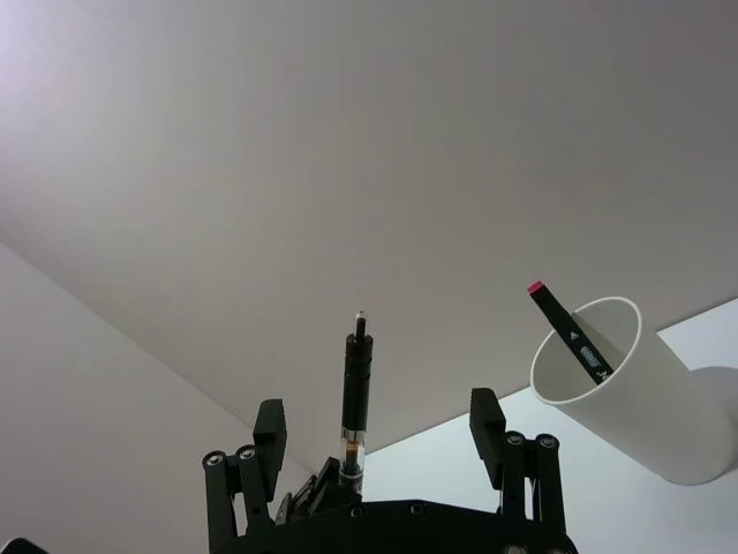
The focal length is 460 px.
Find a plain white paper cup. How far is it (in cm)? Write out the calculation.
Position in the image: (652, 410)
Edge pixels: (598, 435), (681, 364)
Span in the image = sqrt((681 - 598)**2 + (435 - 364)**2) = 109 px
Real span ~ 6.8 cm
Depth = focal length * real span / span in the image = 460 * 6.8 / 109 = 28.7 cm
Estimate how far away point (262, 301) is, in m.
0.616
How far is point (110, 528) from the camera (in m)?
0.641
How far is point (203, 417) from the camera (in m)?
0.790
